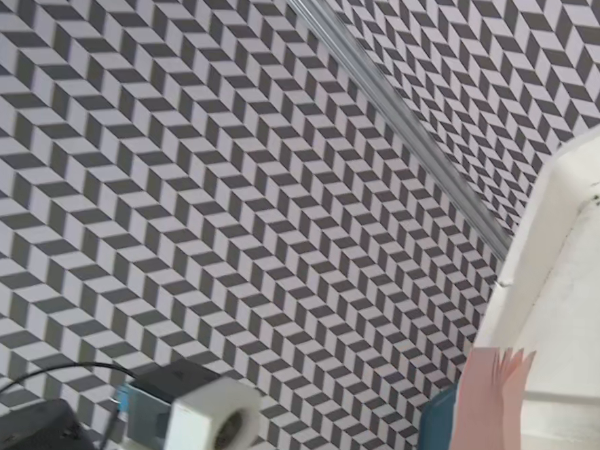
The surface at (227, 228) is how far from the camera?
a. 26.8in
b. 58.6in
a
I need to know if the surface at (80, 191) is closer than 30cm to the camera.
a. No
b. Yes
a
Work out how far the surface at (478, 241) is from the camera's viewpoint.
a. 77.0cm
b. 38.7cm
a
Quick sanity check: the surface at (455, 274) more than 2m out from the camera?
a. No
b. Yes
a
